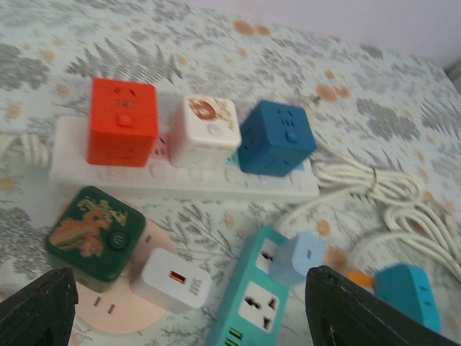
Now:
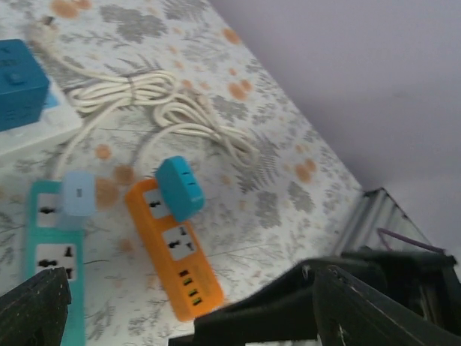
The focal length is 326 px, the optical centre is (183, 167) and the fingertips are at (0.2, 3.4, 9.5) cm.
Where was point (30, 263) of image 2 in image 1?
[240, 293]
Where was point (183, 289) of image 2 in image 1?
out of view
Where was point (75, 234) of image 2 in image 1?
[283, 290]
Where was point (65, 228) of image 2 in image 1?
[278, 280]
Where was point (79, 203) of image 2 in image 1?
[305, 263]
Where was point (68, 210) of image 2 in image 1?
[295, 265]
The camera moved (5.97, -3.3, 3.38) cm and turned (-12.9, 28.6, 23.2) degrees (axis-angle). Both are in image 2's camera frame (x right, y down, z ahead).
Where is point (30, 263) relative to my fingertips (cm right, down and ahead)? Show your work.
In image 1: (240, 293)
Lens distortion: small
With the camera's turn undone = (240, 293) rotated by (12.9, -28.6, -23.2) degrees = (108, 217)
Parallax in x = 108 - 30 = 78 px
Pixels from centre = 108 - 183 = -75 px
Depth = (focal length * move right - pixels from centre * move ahead) / parallax = (326 * 5.97 - (-75) * 3.38) / 78 = (1946.22 - (-253.5)) / 78 = 2199.72 / 78 = 28.2 cm
Right of the camera ~ -13.4 cm
Down from the camera ~ 8.4 cm
Offset = (right, down, depth) - fingertips = (-13.4, 8.4, 28.2) - (0.2, 3.4, 9.5) = (-13.6, 5.0, 18.7) cm
Between the fingers? no
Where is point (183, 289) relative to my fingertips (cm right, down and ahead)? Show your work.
In image 1: out of view, so can't triangulate
Depth ~ 33.6 cm
Right of the camera = (x - centre x) * depth / focal length = (183 - 183) * 33.6 / 326 = 0.0 cm
Down from the camera = (y - centre y) * depth / focal length = (289 - 167) * 33.6 / 326 = 12.6 cm
Offset = (right, down, depth) - fingertips = (0.0, 12.6, 33.6) - (0.2, 3.4, 9.5) = (-0.2, 9.2, 24.1) cm
Between the fingers? no
